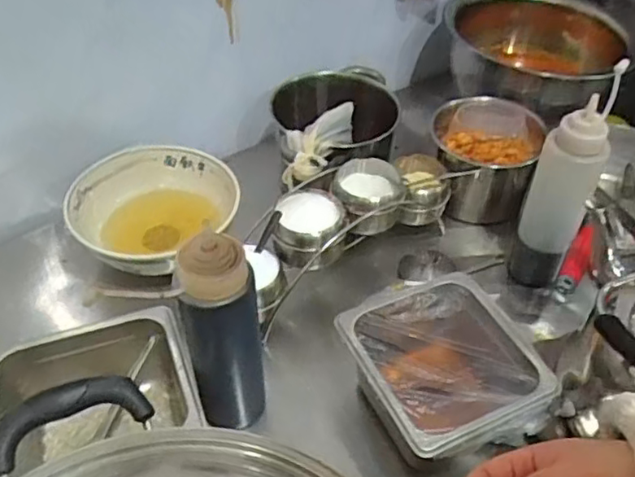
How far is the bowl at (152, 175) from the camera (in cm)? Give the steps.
Opposite edges: (62, 210), (238, 210)
True span ≈ 22.3 cm
Apparent span = 238 − 62 = 176 px
Focal length ≈ 610 px
Depth = focal length × true span ÷ apparent span = 610 × 22.3 ÷ 176 = 77.3 cm
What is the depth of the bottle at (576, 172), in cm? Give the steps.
Opposite edges: (621, 60), (527, 286)
True span ≈ 28.1 cm
Apparent span = √((621 − 527)² + (286 − 60)²) = 245 px
Depth = focal length × true span ÷ apparent span = 610 × 28.1 ÷ 245 = 70.0 cm
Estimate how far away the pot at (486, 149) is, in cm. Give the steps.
Opposite edges: (486, 96), (486, 225)
True span ≈ 18.0 cm
Apparent span = 225 − 96 = 129 px
Depth = focal length × true span ÷ apparent span = 610 × 18.0 ÷ 129 = 85.1 cm
